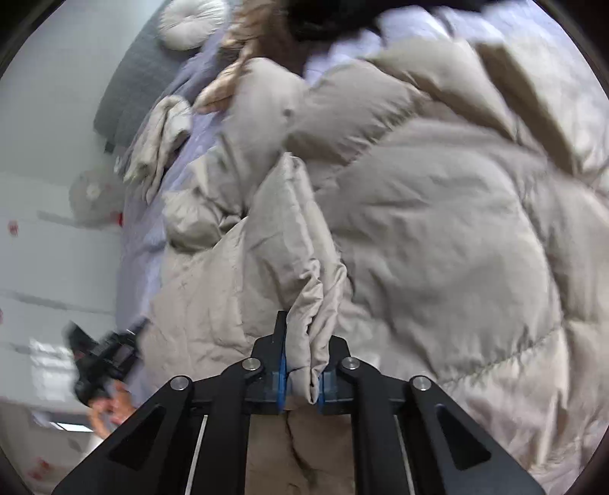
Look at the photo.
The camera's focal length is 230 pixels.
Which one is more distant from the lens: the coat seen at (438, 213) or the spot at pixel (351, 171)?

the spot at pixel (351, 171)

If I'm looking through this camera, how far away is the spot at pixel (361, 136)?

4.6 inches, roughly.

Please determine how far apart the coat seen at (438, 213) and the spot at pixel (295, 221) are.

Close to 2.8 inches.

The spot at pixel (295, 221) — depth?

It's 4.7 inches away.

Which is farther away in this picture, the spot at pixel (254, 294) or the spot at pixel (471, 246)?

The spot at pixel (254, 294) is further away.

